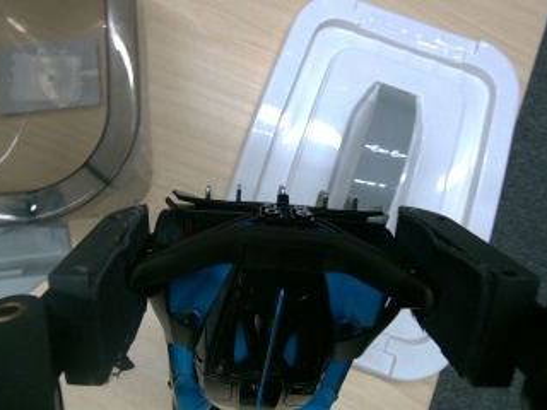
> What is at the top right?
A white plastic lid
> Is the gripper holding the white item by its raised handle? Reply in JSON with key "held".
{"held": false}
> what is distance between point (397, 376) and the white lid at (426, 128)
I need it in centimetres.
16.6 centimetres.
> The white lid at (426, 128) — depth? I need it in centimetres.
26.9 centimetres.
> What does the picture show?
A black and blue robot gripper is above a light wooden table with a white plastic lid and a clear container with a grey rim on it.
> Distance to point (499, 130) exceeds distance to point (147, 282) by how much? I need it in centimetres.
19.3 centimetres.
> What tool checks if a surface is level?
A spirit level
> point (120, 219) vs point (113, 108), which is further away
Point (113, 108).
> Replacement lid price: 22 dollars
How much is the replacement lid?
The replacement lid costs 22 dollars.
